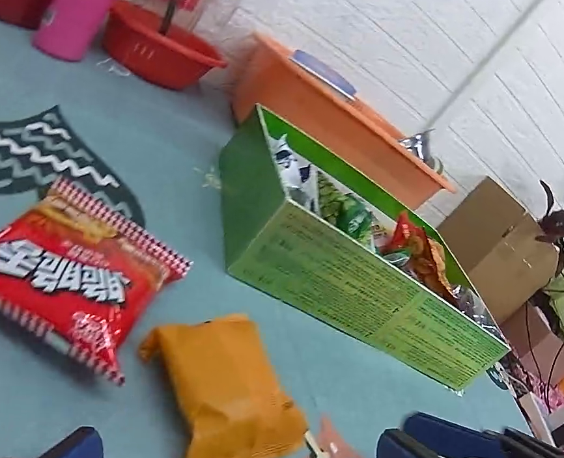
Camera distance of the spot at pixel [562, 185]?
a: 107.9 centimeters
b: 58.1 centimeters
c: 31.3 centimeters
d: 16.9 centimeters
a

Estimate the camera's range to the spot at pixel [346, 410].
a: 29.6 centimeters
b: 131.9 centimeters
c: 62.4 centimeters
a

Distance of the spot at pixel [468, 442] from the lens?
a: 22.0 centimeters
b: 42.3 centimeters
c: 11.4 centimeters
a

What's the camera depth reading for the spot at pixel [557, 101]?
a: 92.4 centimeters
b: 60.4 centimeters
a

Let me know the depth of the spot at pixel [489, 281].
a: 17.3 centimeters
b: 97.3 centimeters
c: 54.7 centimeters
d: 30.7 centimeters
b

